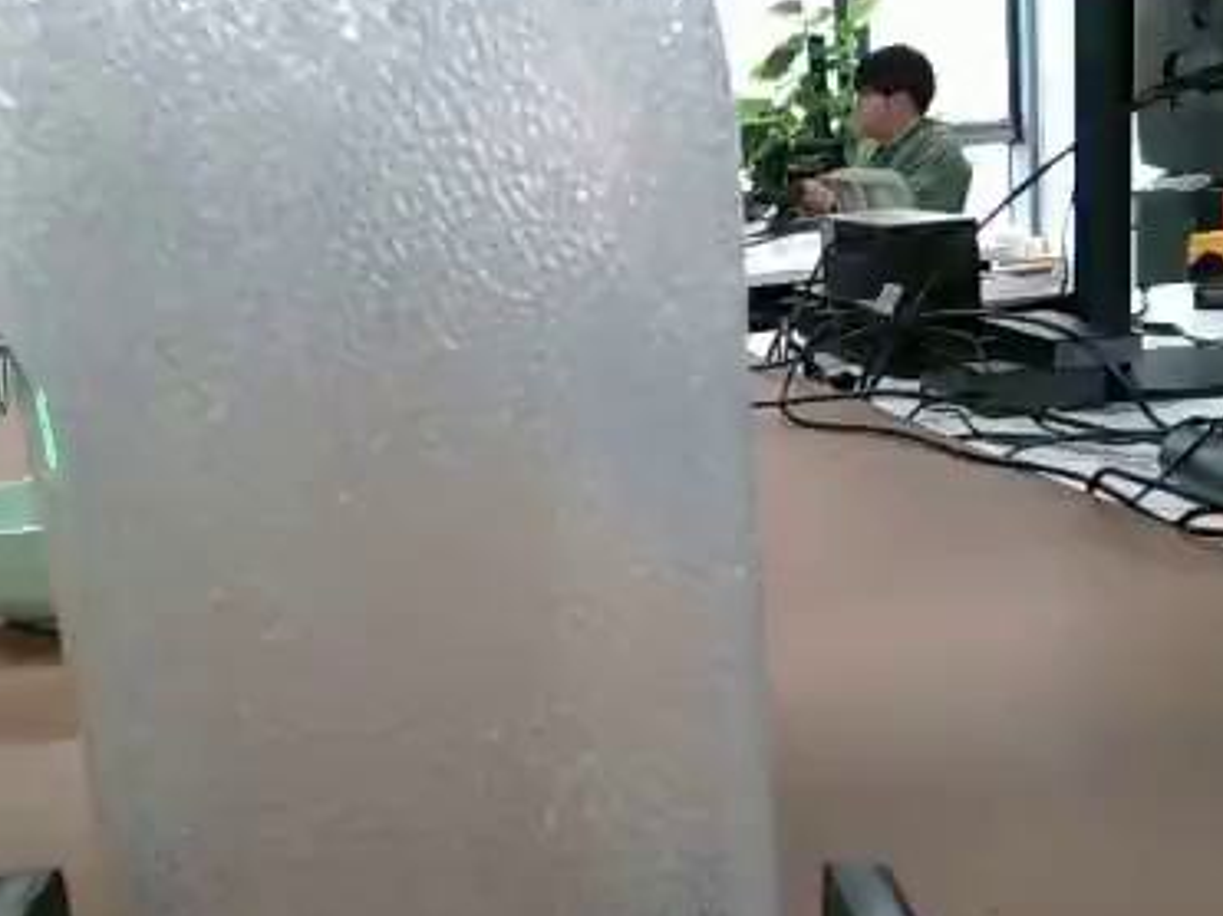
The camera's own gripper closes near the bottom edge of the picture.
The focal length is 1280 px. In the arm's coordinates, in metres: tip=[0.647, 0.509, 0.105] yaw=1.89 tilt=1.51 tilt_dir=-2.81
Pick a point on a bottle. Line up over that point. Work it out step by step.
Bottle: pixel (397, 466)
Where the gripper would land: below the picture
Error right in the picture ≈ 0.002 m
Error up in the picture ≈ -0.026 m (measured in the arm's xy plane; from this camera angle, the point appears above the landing spot)
Picture right, in the arm's axes = (cos(yaw), sin(yaw)) = (cos(1.89), sin(1.89)) = (-0.314, 0.949)
Picture up, in the arm's axes = (-sin(yaw), cos(yaw)) = (-0.949, -0.314)
Move = error right × picture right + error up × picture up = 0.002 × (-0.314, 0.949) + (-0.026) × (-0.949, -0.314) = (0.024, 0.010) m
New position = tip + move = (0.647, 0.509) + (0.024, 0.010) = (0.671, 0.519) m
Distance to move = √(0.024² + 0.010²) = 0.026 m
Lined up before the move (within 0.02 m)? 0.026 ≥ 0.02, so no
